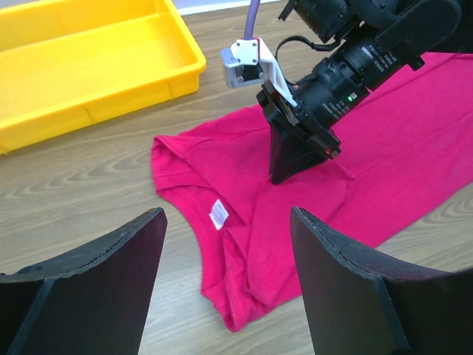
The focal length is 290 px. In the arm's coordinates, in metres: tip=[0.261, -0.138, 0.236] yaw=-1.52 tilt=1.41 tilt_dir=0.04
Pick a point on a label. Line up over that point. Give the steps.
Label: pixel (219, 214)
Going straight down, the gripper lands at: (223, 285)
Offset right in the image: about -0.007 m
Offset up in the image: about 0.082 m
Image right, in the arm's axes = (cos(yaw), sin(yaw)) = (cos(-1.52), sin(-1.52)) = (0.051, -0.999)
Image up, in the arm's axes = (-sin(yaw), cos(yaw)) = (0.999, 0.051)
Move = offset right * image right + offset up * image up = -0.007 * (0.051, -0.999) + 0.082 * (0.999, 0.051) = (0.082, 0.011) m
New position = tip + move = (0.261, -0.138) + (0.082, 0.011) = (0.343, -0.127) m
Distance to move = sqrt(0.082^2 + 0.011^2) = 0.083 m
Lined up to begin with (within 0.02 m)? 0.083 >= 0.02, so no
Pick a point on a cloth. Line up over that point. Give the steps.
Cloth: pixel (404, 159)
Going straight down, the gripper lands at: (223, 285)
Offset right in the image: about 0.270 m
Offset up in the image: about 0.183 m
Image right, in the arm's axes = (cos(yaw), sin(yaw)) = (cos(-1.52), sin(-1.52)) = (0.051, -0.999)
Image up, in the arm's axes = (-sin(yaw), cos(yaw)) = (0.999, 0.051)
Move = offset right * image right + offset up * image up = 0.270 * (0.051, -0.999) + 0.183 * (0.999, 0.051) = (0.197, -0.260) m
New position = tip + move = (0.261, -0.138) + (0.197, -0.260) = (0.458, -0.398) m
Distance to move = sqrt(0.197^2 + (-0.260)^2) = 0.326 m
Lined up to begin with (within 0.02 m)? 0.326 >= 0.02, so no
